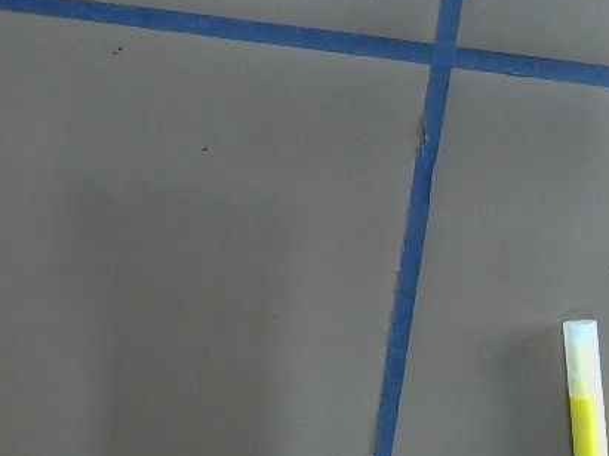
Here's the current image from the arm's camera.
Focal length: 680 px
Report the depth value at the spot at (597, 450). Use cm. ~32.4 centimetres
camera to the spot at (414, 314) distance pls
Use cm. ~33.7 centimetres
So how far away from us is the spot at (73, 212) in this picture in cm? ~35.0 centimetres
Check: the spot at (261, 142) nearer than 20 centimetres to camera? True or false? false
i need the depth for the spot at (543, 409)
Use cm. ~33.1 centimetres
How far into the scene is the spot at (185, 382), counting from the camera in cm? ~34.5 centimetres
